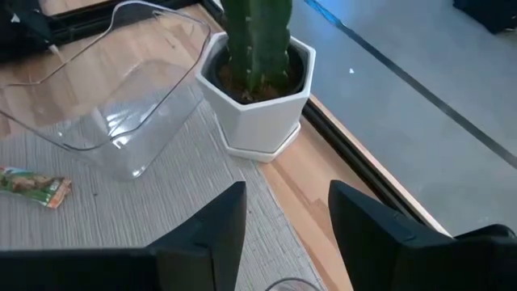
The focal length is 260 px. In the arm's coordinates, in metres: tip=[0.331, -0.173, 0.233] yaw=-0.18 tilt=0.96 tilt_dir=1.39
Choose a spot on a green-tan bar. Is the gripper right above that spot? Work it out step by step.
Green-tan bar: at (35, 185)
Where the gripper would land: (271, 278)
Gap right in the picture ≈ -0.312 m
Gap up in the picture ≈ 0.107 m
Picture right, in the arm's axes = (cos(yaw), sin(yaw)) = (cos(-0.18), sin(-0.18)) = (0.984, -0.179)
Picture up, in the arm's axes = (-sin(yaw), cos(yaw)) = (0.179, 0.984)
Move = gap right × picture right + gap up × picture up = -0.312 × (0.984, -0.179) + 0.107 × (0.179, 0.984) = (-0.288, 0.161) m
New position = tip + move = (0.331, -0.173) + (-0.288, 0.161) = (0.043, -0.012) m
Length of the move = √((-0.288)² + 0.161²) = 0.330 m
Lined up (within 0.02 m)? 0.330 ≥ 0.02, so no
